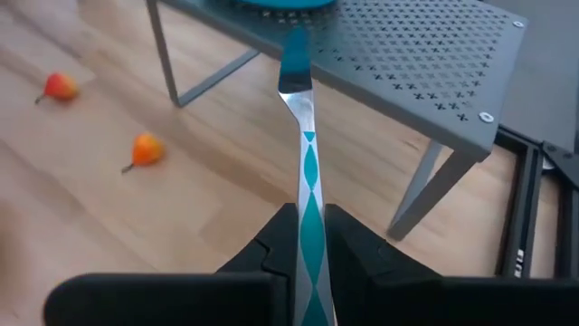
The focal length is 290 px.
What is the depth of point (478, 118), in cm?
19.9
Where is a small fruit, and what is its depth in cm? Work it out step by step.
Position in the image: (61, 89)
Endpoints: (54, 74), (57, 99)
Apparent span = √((57 - 54)² + (99 - 74)²) = 25 px
True span ≈ 3.0 cm
Depth = focal length · true span / apparent span = 290 · 3.0 / 25 = 34.8 cm
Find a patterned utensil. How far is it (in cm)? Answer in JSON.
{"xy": [312, 309], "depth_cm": 8.3}
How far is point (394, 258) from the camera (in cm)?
6.6
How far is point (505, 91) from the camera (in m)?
0.22
